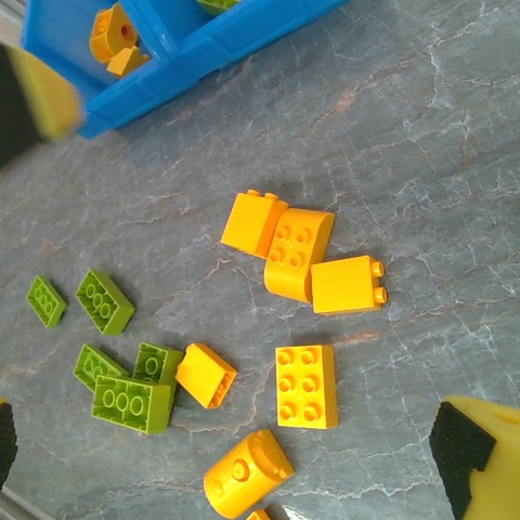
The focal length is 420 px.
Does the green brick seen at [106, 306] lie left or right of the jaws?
left

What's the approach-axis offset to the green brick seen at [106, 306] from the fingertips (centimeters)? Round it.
26 centimeters

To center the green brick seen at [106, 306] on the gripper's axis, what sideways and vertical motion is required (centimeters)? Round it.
left: 11 centimeters; down: 14 centimeters

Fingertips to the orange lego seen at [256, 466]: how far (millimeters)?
183 millimeters

